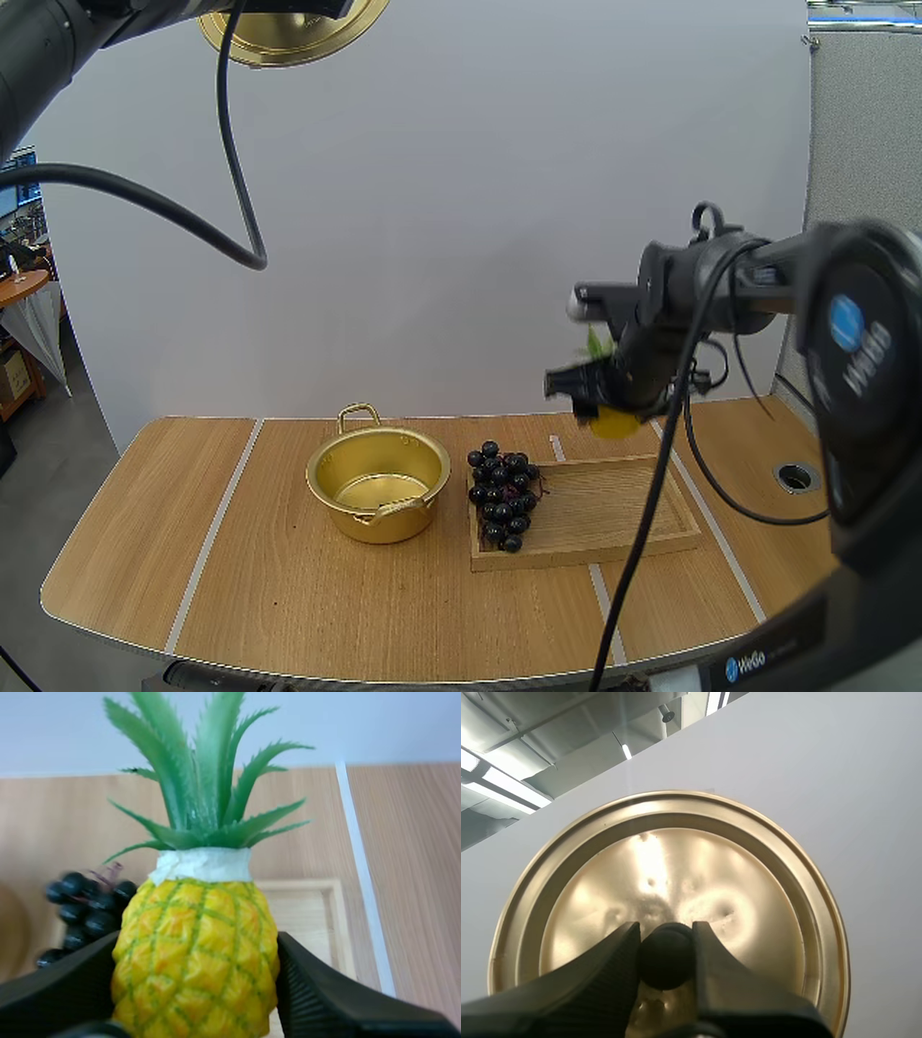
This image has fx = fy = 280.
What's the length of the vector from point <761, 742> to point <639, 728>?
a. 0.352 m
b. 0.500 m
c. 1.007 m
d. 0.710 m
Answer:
c
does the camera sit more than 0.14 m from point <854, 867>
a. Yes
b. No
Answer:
a
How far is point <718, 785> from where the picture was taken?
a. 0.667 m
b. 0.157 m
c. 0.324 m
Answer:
c
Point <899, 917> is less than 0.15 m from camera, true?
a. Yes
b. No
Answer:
b
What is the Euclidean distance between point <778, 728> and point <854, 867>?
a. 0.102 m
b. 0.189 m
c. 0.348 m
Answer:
b
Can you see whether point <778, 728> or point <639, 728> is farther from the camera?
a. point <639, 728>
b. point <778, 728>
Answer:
a
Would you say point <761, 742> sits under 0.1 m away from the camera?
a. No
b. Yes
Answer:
a
